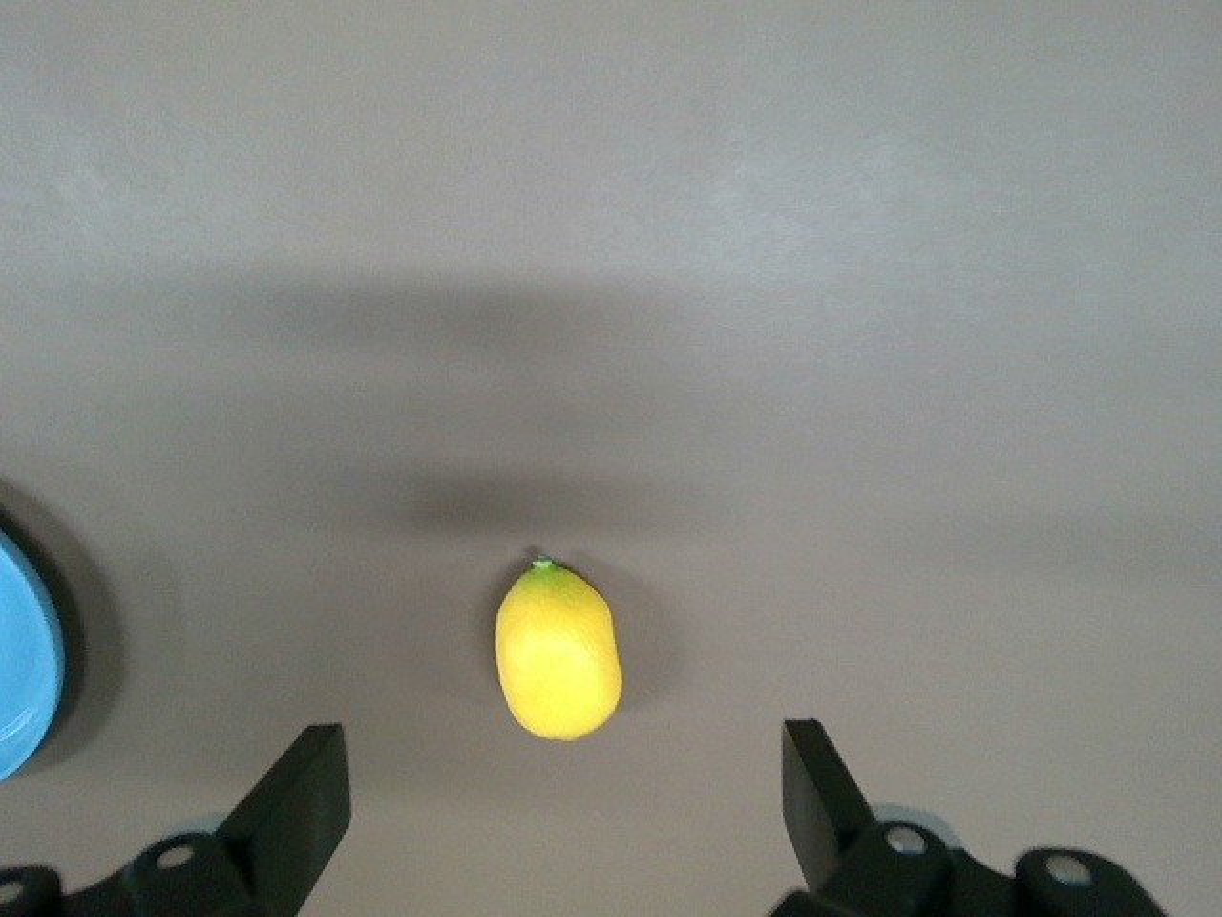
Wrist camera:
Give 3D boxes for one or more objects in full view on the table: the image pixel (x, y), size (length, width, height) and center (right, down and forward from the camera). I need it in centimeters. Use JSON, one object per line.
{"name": "yellow lemon", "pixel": [560, 675], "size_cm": [7.8, 5.4, 5.9], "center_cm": [-2.4, 8.8, 36.4]}

